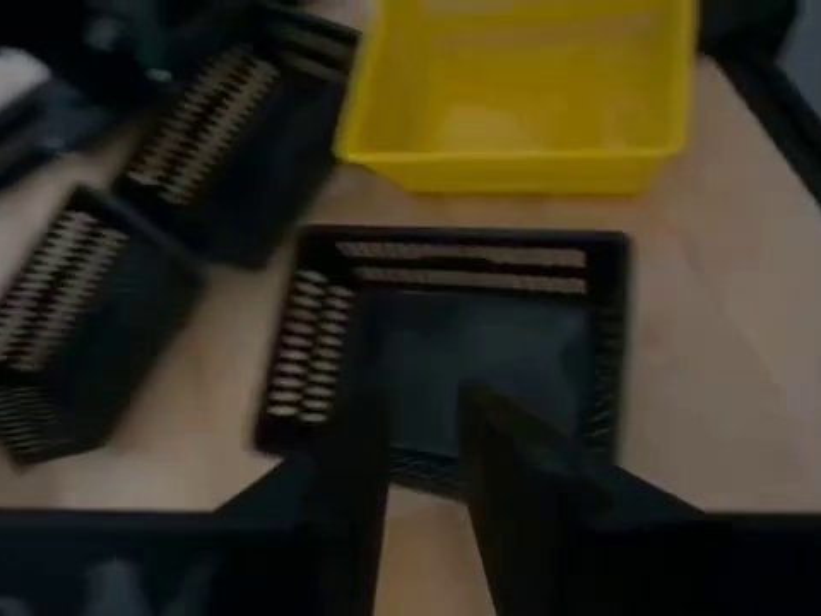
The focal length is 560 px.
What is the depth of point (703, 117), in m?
0.269
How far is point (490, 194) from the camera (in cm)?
30.7
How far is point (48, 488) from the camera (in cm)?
37.2
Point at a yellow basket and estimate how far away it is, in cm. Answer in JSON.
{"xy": [522, 94], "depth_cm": 31.2}
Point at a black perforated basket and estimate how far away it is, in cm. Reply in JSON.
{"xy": [93, 308], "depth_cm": 39.5}
